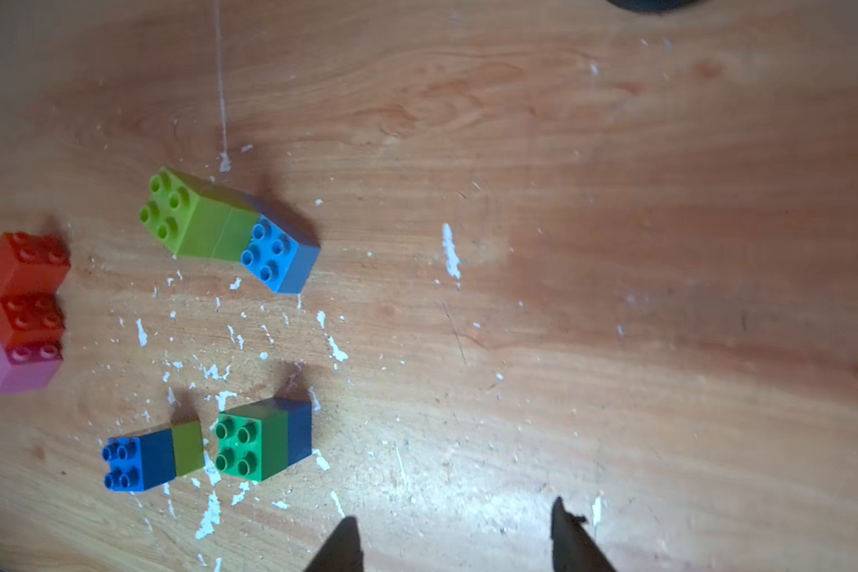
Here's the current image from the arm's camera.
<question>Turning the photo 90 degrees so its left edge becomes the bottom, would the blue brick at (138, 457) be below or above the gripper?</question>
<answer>Below</answer>
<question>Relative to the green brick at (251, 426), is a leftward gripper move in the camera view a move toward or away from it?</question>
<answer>Toward</answer>
